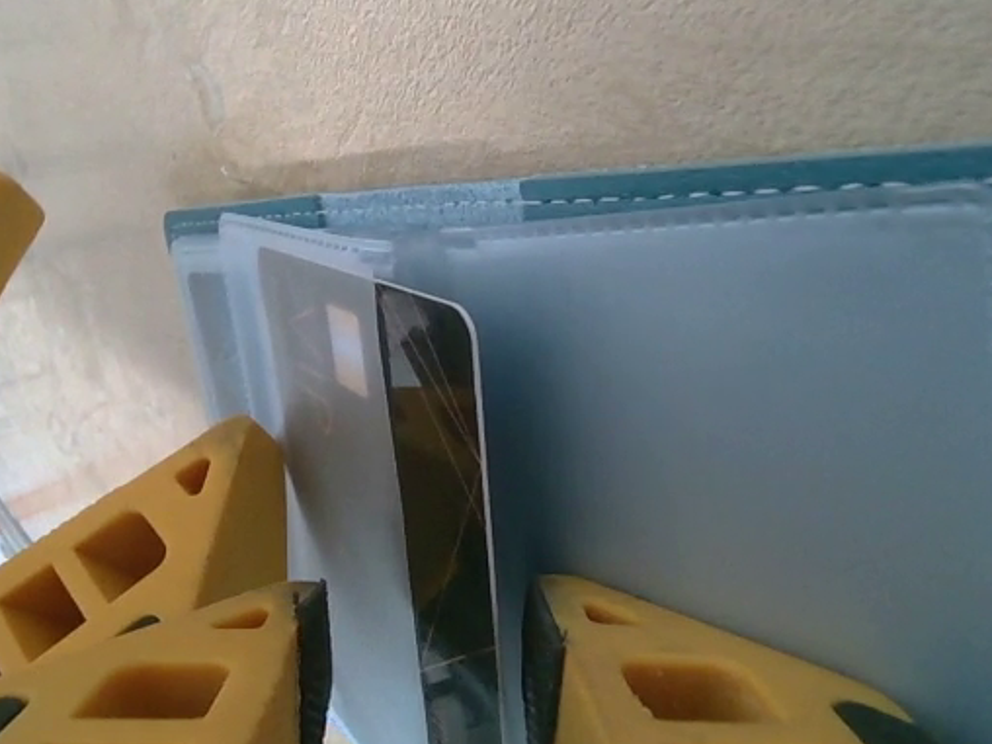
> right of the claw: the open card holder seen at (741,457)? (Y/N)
Y
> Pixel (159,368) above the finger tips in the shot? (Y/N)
Y.
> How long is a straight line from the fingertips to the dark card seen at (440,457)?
Distance is 20 millimeters.
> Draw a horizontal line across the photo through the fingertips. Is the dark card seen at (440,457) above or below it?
The dark card seen at (440,457) appears above the fingertips in the photo.
